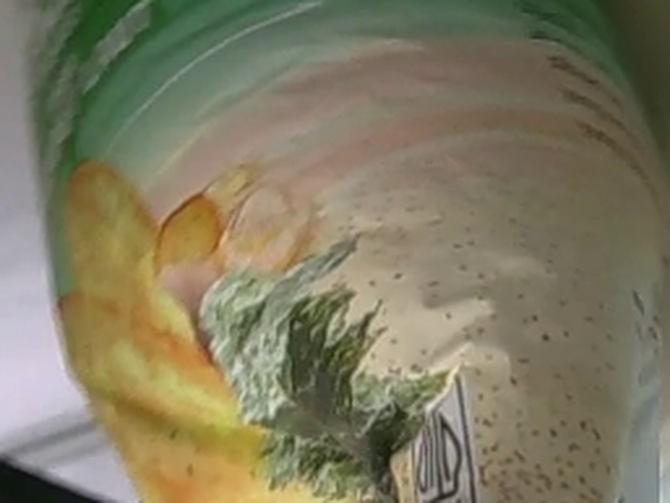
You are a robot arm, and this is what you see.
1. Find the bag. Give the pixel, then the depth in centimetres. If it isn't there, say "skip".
(348, 217), 13.0 centimetres
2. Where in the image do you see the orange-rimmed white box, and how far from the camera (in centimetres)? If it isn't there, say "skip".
skip
